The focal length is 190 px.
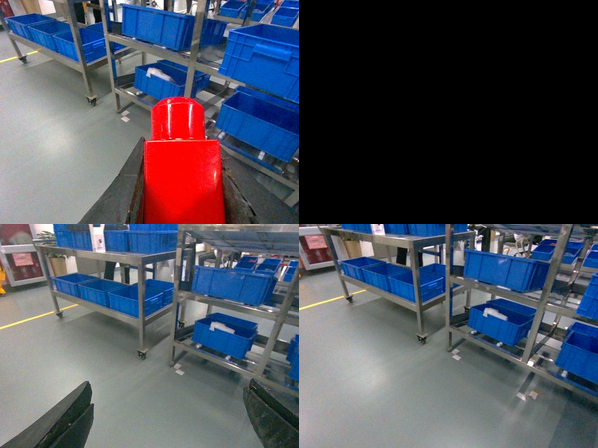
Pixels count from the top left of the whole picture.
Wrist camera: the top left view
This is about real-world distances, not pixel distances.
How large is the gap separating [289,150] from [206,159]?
111.5 centimetres

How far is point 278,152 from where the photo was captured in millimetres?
980

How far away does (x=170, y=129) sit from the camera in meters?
0.08

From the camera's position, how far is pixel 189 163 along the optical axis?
7.4cm

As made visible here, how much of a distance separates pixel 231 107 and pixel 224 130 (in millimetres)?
156

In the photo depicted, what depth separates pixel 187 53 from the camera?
1.16m

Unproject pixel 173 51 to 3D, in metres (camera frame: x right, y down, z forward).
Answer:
(0.113, -0.352, 1.006)

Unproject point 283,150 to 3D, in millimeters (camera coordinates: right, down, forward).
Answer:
(680, 177, 964)

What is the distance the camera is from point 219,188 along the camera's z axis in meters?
0.07

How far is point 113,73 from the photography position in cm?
141.5

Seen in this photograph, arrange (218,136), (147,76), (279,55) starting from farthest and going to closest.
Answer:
(147,76) > (218,136) > (279,55)

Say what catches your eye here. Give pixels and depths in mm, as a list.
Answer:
- red block (182,172): 73 mm
- shelf (194,61): 890 mm

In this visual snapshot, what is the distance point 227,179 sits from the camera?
0.240 feet

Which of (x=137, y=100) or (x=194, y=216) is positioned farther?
(x=137, y=100)

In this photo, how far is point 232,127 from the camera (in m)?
1.09

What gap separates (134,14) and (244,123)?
2.913ft

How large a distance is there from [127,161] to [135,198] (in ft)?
0.06

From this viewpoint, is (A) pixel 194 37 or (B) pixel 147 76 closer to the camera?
(A) pixel 194 37
